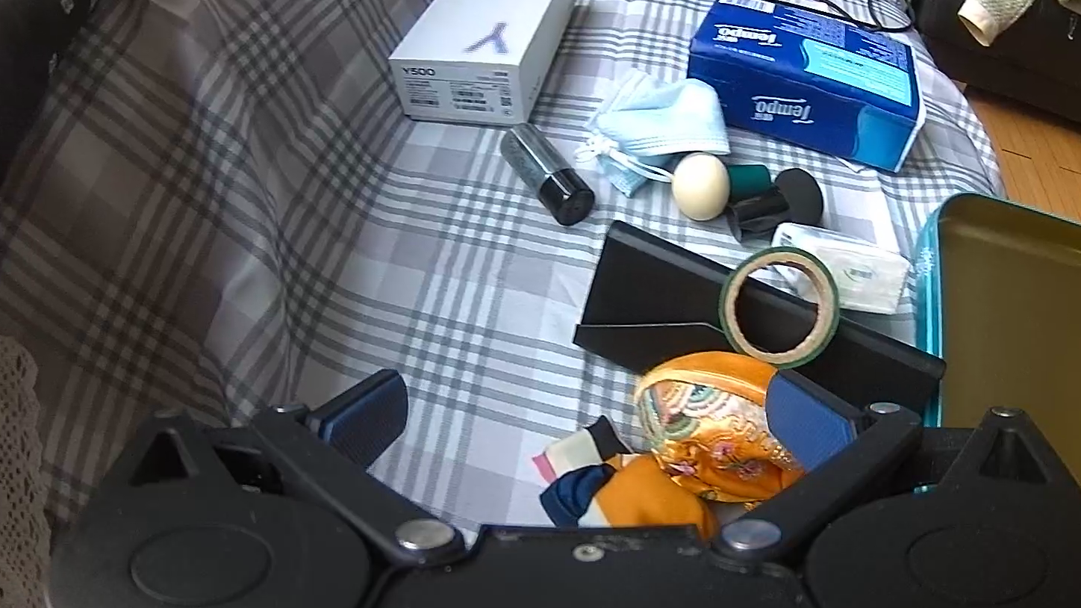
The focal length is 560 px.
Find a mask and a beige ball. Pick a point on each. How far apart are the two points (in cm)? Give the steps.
Mask: pixel (653, 122), depth ≈ 31.5 cm
Beige ball: pixel (699, 179), depth ≈ 30.1 cm
Offset across the image ≈ 4.2 cm
Depth offset = 31.5 − 30.1 = 1.4 cm
Total distance = √(offset across the image² + depth offset²) = √(4.2² + 1.4²) = 4.4 cm
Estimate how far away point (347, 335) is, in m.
0.27
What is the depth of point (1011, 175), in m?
0.91
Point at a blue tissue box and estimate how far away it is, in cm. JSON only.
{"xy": [815, 81], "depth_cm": 31.7}
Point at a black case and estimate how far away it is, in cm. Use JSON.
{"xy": [653, 293], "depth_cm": 24.3}
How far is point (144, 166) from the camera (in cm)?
19.9
